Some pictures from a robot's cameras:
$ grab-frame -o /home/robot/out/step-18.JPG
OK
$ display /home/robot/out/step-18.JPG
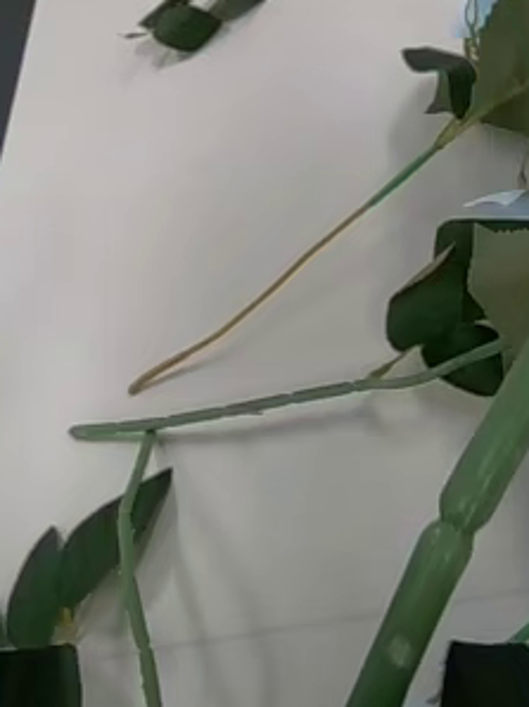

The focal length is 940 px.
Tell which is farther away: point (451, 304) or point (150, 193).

Point (150, 193) is the farther one.

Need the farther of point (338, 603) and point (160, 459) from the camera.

That's point (160, 459).

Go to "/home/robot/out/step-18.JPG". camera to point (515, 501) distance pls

Point (515, 501) sits about 15.2 inches away.

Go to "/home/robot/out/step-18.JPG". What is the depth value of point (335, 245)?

Depth: 19.4 inches.

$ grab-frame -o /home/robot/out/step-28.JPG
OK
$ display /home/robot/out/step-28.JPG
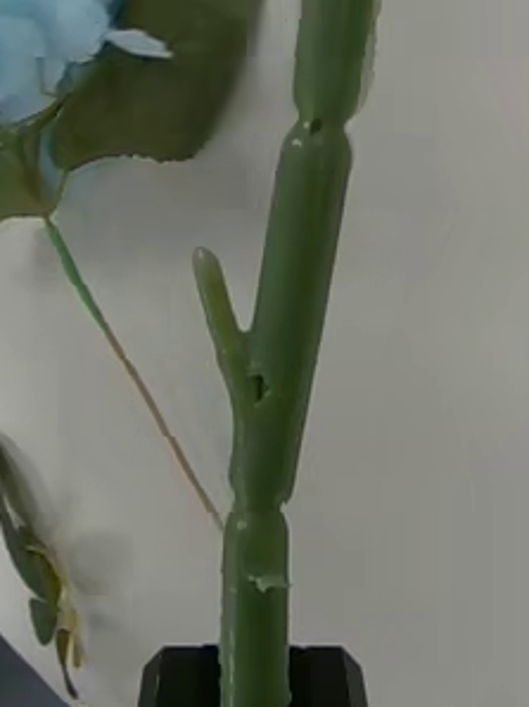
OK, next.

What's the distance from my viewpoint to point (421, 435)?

About 13.0 inches.

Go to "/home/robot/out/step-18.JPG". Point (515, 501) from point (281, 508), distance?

Close to 4.0 inches.

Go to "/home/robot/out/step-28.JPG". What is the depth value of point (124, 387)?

Somewhere near 17.8 inches.

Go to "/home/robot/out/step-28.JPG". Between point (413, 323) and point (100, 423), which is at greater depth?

Point (100, 423) is the farther one.

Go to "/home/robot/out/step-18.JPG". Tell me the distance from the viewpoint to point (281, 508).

Somewhere near 16.8 inches.

